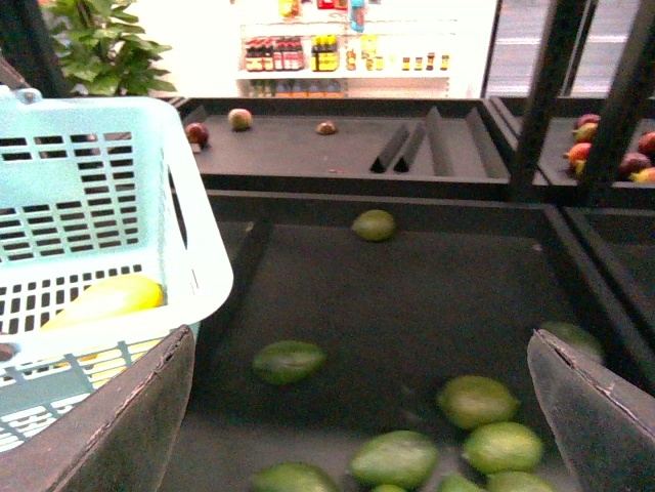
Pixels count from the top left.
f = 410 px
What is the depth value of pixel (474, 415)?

About 47.9 cm from the camera.

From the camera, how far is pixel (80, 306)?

Roughly 35.0 cm.

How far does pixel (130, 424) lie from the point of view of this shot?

Somewhere near 7.2 cm.

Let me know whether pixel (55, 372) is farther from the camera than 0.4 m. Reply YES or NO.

NO.

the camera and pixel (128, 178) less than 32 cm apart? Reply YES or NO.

NO.

